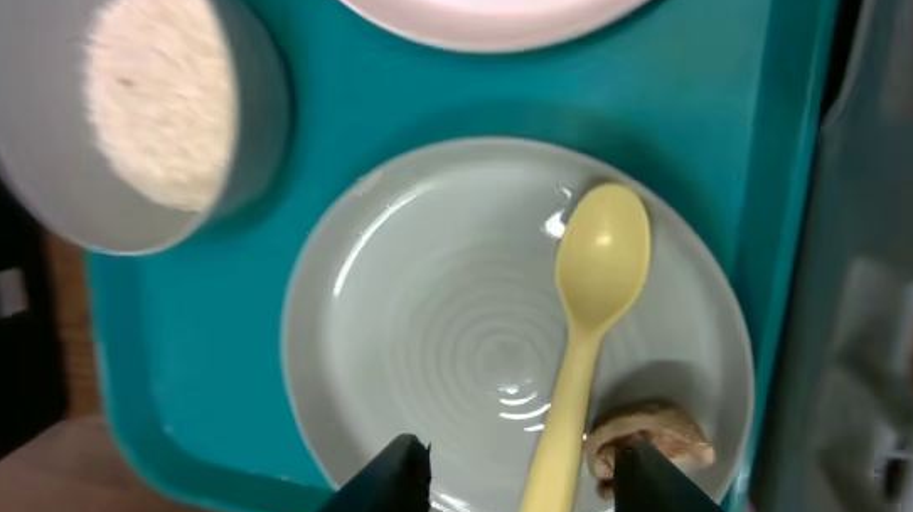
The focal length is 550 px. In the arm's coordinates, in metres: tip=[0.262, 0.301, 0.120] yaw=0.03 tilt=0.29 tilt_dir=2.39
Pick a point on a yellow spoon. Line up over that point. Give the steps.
Yellow spoon: pixel (578, 378)
Where the gripper would land: (584, 289)
Error right in the image ≈ -0.002 m
Error up in the image ≈ -0.039 m
Image right, in the arm's axes = (cos(yaw), sin(yaw)) = (cos(0.03), sin(0.03)) = (1.000, 0.030)
Image up, in the arm's axes = (-sin(yaw), cos(yaw)) = (-0.030, 1.000)
Move = error right × image right + error up × image up = -0.002 × (1.000, 0.030) + (-0.039) × (-0.030, 1.000) = (-0.001, -0.039) m
Target = tip + move = (0.262, 0.301) + (-0.001, -0.039) = (0.261, 0.262) m
Distance to move = √((-0.001)² + (-0.039)²) = 0.039 m
Lined up before moving (within 0.02 m)? 0.039 ≥ 0.02, so no
